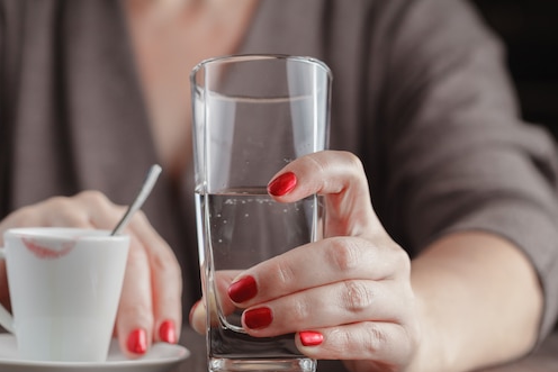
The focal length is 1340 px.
Prompt: Depth to the clear glass of water seen at (x=239, y=197), please. Measure in cm. Tell me briefly.
Response: Around 61.0 centimeters.

Prompt: Depth to the white coffee cup seen at (x=56, y=290), please. Measure in cm. Tell me briefly.
Response: Around 64.0 centimeters.

Prompt: Depth to the metal spoon seen at (x=140, y=197), please. Measure in cm. Tell me briefly.
Response: Around 65.2 centimeters.

Prompt: Depth to point (x=285, y=269), please. Measure in cm. Tell me briefly.
Response: Around 59.8 centimeters.

Prompt: Depth to point (x=539, y=144), please. Measure in cm. Tell me briefly.
Response: Around 90.2 centimeters.

Prompt: Depth to point (x=79, y=330), please. Measure in cm. Tell me briefly.
Response: Around 65.0 centimeters.

Prompt: Along the viewing direction, how far away is point (x=469, y=337)? Measure in cm. Answer in a sentence.
Response: Its depth is about 70.8 centimeters.

